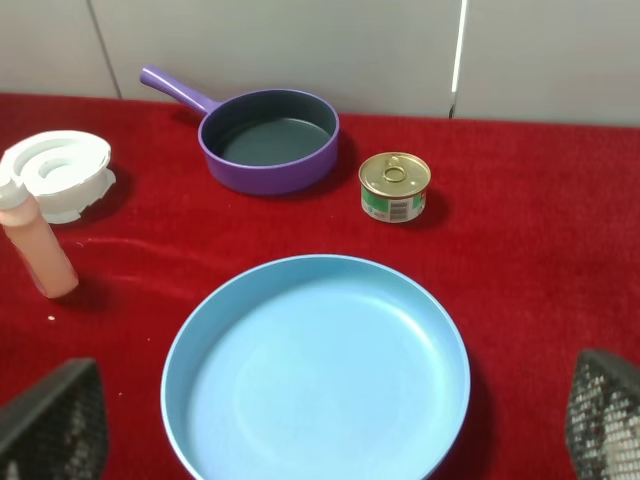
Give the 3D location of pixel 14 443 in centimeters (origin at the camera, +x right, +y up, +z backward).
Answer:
(-4.2, -2.8, -8.4)

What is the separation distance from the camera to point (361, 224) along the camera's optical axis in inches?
22.18

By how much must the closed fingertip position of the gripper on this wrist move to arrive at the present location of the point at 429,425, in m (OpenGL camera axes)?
(0.069, -0.092, -0.286)

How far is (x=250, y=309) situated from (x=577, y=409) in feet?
1.292

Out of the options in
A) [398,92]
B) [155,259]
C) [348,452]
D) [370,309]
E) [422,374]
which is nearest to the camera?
[348,452]

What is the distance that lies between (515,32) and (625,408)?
587mm

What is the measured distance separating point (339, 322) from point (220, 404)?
0.360 feet

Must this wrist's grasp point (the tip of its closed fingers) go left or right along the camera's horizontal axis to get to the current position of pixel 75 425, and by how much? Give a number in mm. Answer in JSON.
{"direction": "left", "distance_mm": 40}

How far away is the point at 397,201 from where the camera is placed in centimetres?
54.0

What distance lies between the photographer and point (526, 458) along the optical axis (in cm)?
39.7

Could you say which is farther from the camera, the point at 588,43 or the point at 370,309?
the point at 588,43

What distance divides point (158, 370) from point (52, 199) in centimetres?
21.2

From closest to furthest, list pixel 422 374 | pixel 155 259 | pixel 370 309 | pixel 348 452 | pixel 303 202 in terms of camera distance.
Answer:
pixel 348 452
pixel 422 374
pixel 370 309
pixel 155 259
pixel 303 202

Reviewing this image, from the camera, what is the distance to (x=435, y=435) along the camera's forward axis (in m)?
0.395

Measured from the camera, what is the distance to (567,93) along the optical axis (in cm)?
65.2

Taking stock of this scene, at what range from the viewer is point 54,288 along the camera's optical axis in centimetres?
50.5

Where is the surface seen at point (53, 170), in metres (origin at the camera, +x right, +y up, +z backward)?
(-0.268, 0.071, -0.612)

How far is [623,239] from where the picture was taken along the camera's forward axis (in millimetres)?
536

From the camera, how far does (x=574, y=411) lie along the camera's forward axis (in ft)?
0.339

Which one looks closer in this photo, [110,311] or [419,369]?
[419,369]

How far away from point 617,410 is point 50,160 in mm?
614

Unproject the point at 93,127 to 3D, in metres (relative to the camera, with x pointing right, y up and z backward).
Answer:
(-0.259, 0.130, -0.696)

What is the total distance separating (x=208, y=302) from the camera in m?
0.459

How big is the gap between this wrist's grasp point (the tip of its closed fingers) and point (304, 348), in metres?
0.346

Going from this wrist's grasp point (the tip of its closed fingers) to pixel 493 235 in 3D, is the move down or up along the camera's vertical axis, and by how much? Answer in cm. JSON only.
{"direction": "up", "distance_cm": 3.5}

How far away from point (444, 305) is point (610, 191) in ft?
0.721
